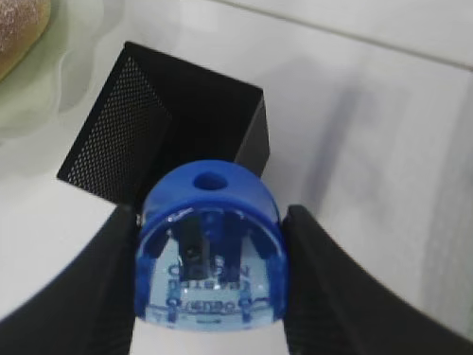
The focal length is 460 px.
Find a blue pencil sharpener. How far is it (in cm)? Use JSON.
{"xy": [210, 249], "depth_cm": 9.6}
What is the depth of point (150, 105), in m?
0.267
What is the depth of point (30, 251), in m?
0.307
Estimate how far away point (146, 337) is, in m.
0.279
